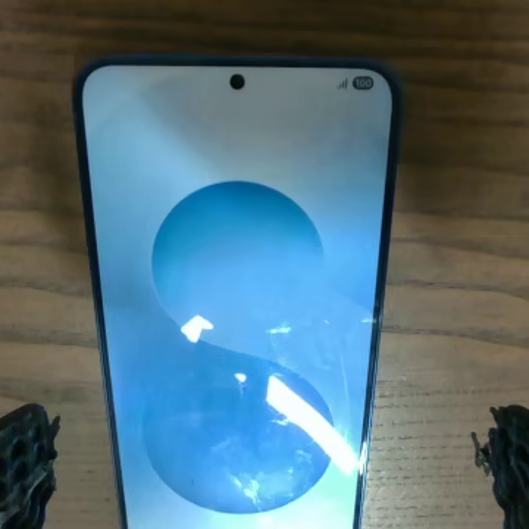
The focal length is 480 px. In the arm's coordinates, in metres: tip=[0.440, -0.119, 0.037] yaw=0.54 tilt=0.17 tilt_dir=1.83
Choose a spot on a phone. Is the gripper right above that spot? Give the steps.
Phone: at (240, 147)
Where the gripper would land: (258, 352)
Offset right in the picture ≈ -0.004 m
Offset up in the picture ≈ 0.054 m
Picture right, in the arm's axes = (cos(yaw), sin(yaw)) = (cos(0.54), sin(0.54)) = (0.858, 0.514)
Picture up, in the arm's axes = (-sin(yaw), cos(yaw)) = (-0.514, 0.858)
Move = offset right × picture right + offset up × picture up = -0.004 × (0.858, 0.514) + 0.054 × (-0.514, 0.858) = (-0.031, 0.044) m
Goal = tip + move = (0.440, -0.119) + (-0.031, 0.044) = (0.409, -0.075) m
Length of the move = √((-0.031)² + 0.044²) = 0.054 m
Lined up (within 0.02 m)? 0.054 ≥ 0.02, so no
